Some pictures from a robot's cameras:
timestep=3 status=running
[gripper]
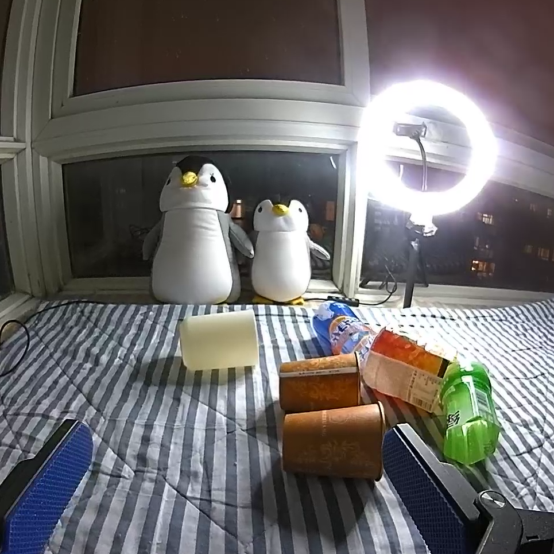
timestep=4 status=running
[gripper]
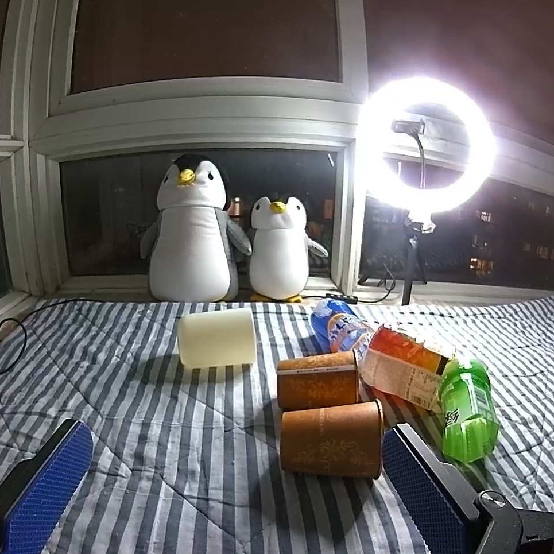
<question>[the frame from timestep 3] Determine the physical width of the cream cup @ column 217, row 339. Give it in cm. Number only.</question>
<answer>10.1</answer>
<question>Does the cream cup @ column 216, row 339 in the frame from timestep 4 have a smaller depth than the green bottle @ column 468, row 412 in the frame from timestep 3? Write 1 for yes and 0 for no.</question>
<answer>0</answer>
